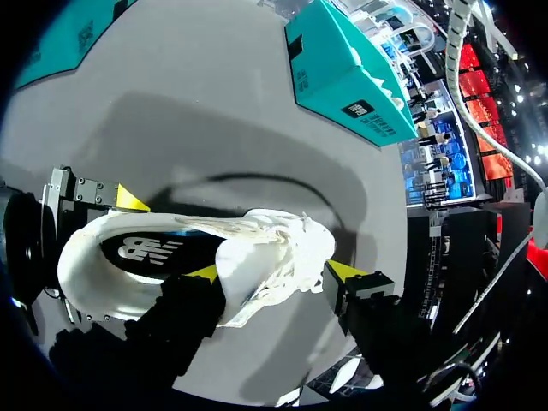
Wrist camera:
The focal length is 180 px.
> How big is the depth gap between the surface at [379, 189] and the surface at [137, 224]? I need it in cm. No need to be exact. Digits only.
38
> Depth order question: does the surface at [318, 300] come after the surface at [361, 116] going away from the camera? (yes/no)
No.
> Range to the surface at [401, 265]? I need it in cm. No need to be exact. Digits only.
56
> I'm trying to figure out if the surface at [334, 157] or the surface at [411, 79] is closer to the camera. Which?
surface at [334, 157]
